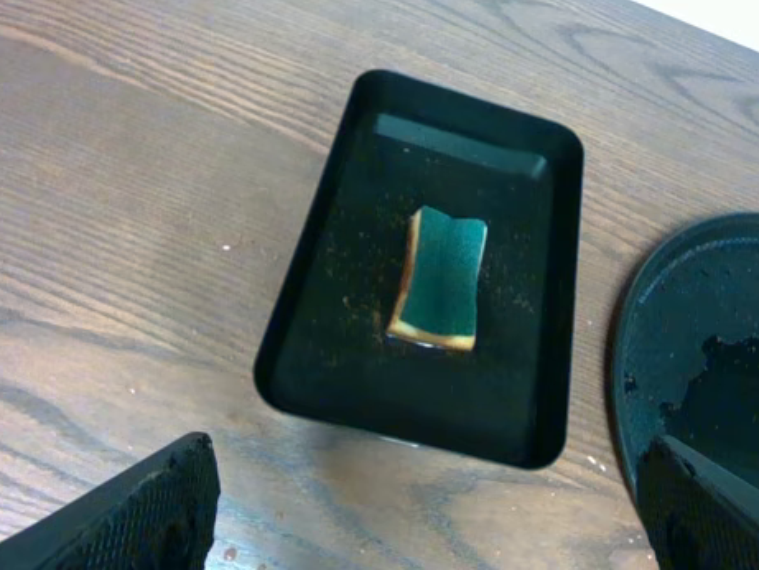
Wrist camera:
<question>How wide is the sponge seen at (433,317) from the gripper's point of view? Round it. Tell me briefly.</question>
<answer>Somewhere near 5 cm.</answer>
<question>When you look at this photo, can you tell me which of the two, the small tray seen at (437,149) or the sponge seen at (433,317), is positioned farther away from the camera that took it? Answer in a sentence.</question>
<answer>The small tray is further.</answer>
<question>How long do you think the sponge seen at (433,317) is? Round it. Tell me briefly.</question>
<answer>Looks like 9 cm.</answer>
